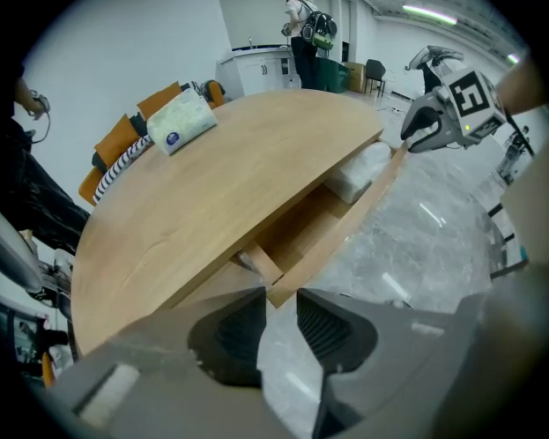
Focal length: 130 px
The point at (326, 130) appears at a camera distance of 0.17 m.
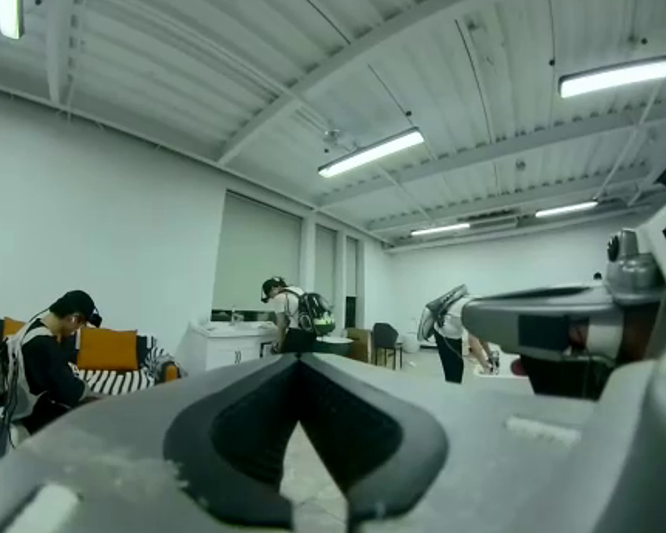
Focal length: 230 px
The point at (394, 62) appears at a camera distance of 1.34 m.
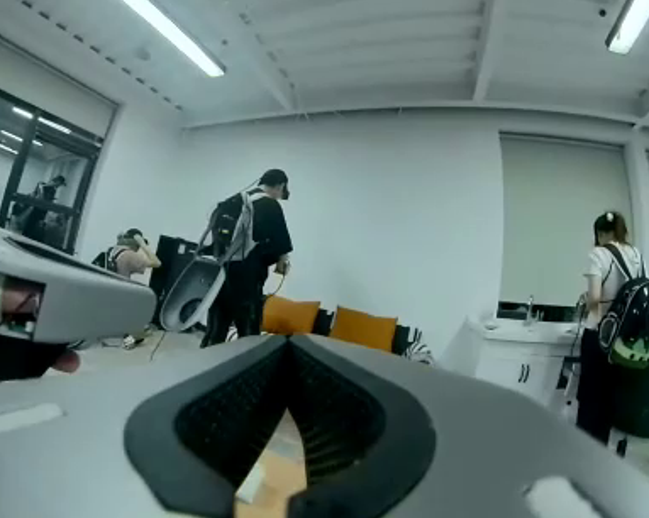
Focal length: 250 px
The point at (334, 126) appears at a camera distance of 2.46 m.
